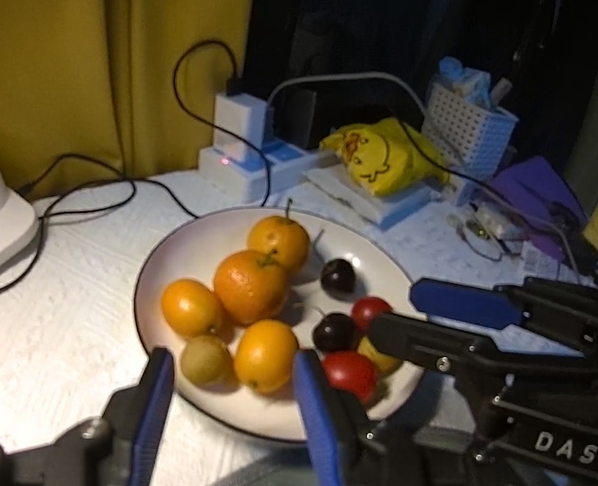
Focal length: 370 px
how much deeper in the frame is the spot at pixel (337, 128) than the spot at pixel (349, 244)
Options: 46 cm | 11 cm | 22 cm | 5 cm
=> 11 cm
Along the viewing direction, how far away is the spot at pixel (173, 368)?
Options: 11 cm | 7 cm
=> 11 cm
Distance to the spot at pixel (509, 135) exceeds distance to the spot at pixel (281, 345) by how much?
Options: 12 cm | 26 cm
=> 26 cm
how far between the spot at pixel (173, 368) and the spot at pixel (349, 244)
Options: 19 cm | 9 cm
=> 19 cm
